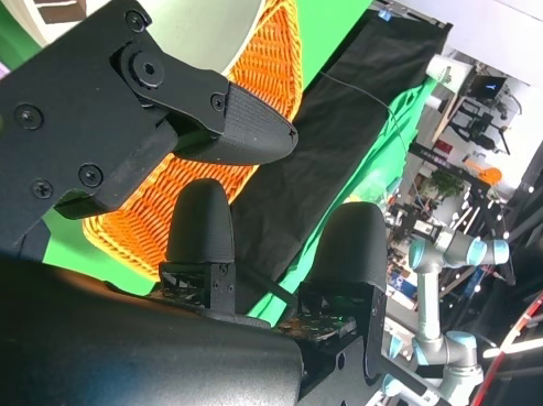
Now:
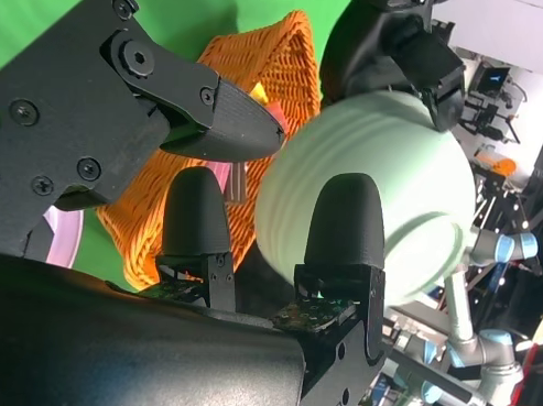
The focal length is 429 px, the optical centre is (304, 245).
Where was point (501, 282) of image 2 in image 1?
[477, 289]
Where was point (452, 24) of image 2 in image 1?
[450, 26]
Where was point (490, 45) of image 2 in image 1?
[490, 54]
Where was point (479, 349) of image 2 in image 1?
[444, 349]
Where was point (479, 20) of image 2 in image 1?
[481, 26]
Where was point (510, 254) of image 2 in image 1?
[482, 258]
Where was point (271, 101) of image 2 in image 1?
[254, 77]
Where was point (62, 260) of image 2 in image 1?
hidden
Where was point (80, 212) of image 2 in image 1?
hidden
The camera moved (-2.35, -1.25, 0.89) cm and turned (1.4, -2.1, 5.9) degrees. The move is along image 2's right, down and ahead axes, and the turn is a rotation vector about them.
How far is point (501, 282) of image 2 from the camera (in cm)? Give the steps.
Same point in image 1: (477, 289)
Lens distortion: small
Corrected for the turn = (477, 289) rotated by (-1.4, 2.1, -5.9) degrees = (500, 281)
Disparity in x = 500 − 501 = -1 px, too small to triangulate
Estimated depth ≈ 526.4 cm
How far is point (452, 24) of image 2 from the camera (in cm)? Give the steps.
Same point in image 1: (450, 26)
Lens distortion: small
Corrected for the turn = (450, 26) rotated by (-1.4, 2.1, -5.9) degrees = (443, 22)
Disparity in x = 443 − 452 = -9 px, too small to triangulate
Estimated depth ≈ 108.1 cm
